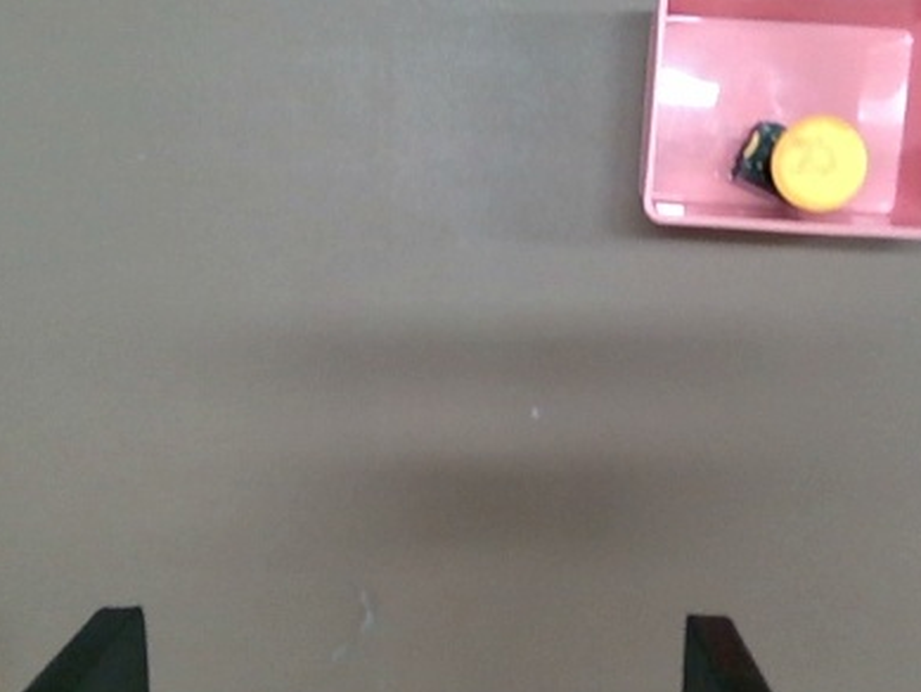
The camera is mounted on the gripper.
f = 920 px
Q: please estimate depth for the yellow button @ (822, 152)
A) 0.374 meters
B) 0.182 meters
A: A)
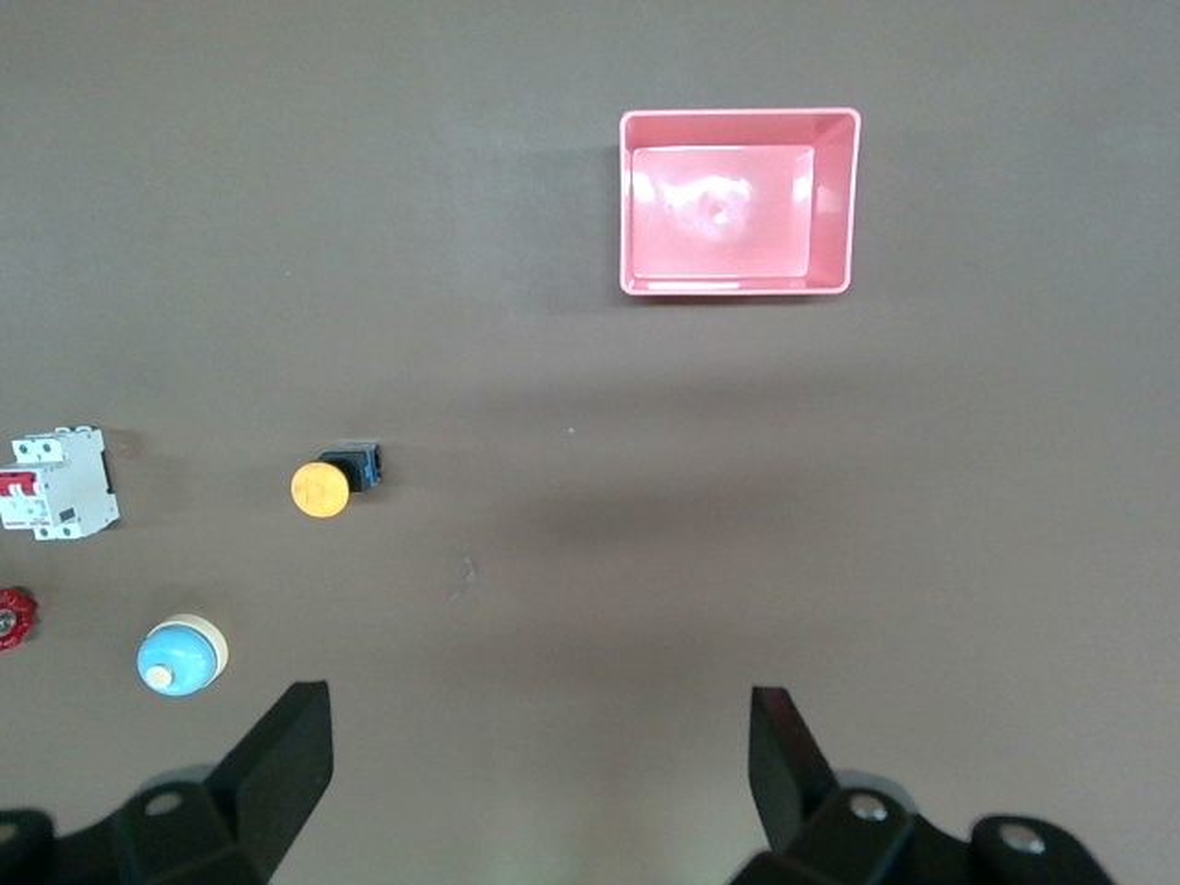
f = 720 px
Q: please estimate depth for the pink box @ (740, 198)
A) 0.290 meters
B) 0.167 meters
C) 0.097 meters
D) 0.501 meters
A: D)
